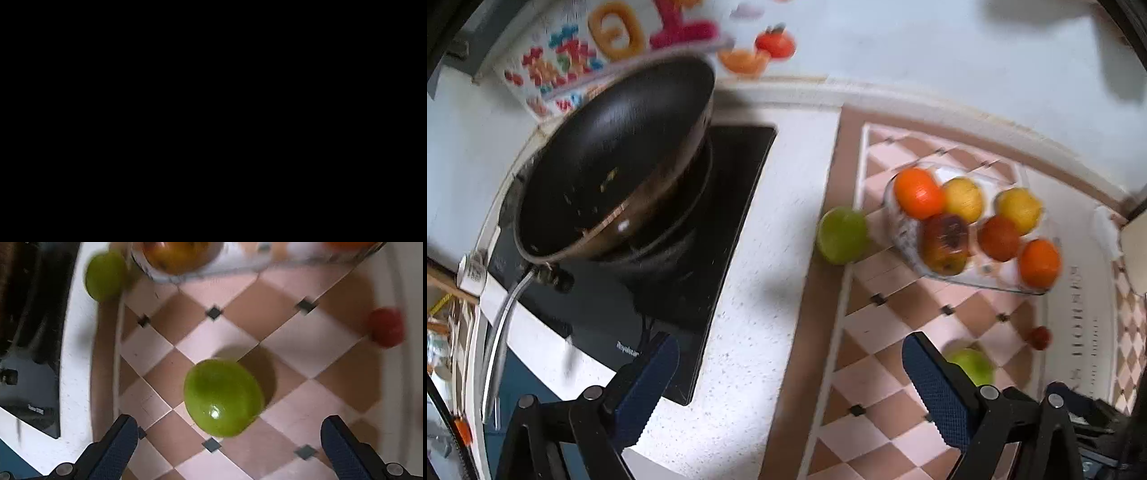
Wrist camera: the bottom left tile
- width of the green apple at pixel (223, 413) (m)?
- ~0.058 m
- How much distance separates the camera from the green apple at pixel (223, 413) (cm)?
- ~16.1 cm
